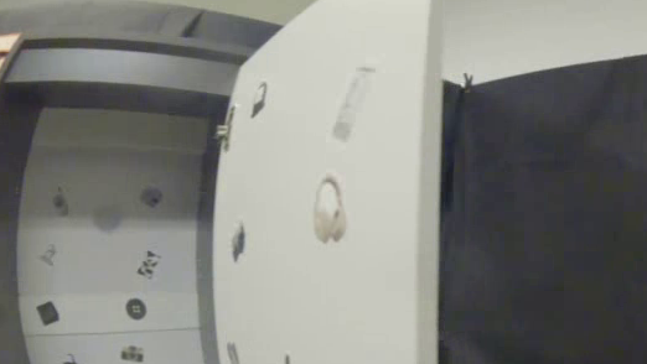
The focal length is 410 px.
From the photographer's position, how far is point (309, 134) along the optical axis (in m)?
0.324

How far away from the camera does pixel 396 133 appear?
0.232 meters

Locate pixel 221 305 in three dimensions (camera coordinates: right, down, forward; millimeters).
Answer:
(-133, 159, 470)

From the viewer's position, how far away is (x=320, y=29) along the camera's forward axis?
1.197ft

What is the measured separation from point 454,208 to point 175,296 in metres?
0.833

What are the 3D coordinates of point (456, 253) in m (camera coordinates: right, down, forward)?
(0.382, 0.233, 1.108)

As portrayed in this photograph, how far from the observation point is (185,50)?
52.9cm

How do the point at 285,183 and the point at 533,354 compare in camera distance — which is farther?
the point at 533,354

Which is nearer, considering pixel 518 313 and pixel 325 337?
pixel 325 337

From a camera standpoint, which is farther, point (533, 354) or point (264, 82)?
point (533, 354)

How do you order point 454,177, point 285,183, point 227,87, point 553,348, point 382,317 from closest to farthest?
point 382,317
point 285,183
point 227,87
point 553,348
point 454,177

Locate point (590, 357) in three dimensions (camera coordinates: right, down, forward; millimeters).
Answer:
(569, 431, 663)

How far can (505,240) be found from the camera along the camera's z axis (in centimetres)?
97.8

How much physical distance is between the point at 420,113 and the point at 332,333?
16.9 centimetres

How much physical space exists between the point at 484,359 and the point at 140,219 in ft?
3.019

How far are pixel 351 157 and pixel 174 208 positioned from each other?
606mm

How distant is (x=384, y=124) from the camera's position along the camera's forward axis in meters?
0.243

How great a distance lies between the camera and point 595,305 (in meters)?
0.702

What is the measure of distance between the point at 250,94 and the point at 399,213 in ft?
1.076

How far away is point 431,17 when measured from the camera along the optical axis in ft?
0.772

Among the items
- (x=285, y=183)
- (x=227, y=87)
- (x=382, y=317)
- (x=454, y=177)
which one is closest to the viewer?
(x=382, y=317)

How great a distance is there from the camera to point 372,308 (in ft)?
0.727

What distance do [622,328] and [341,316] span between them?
2.487 ft
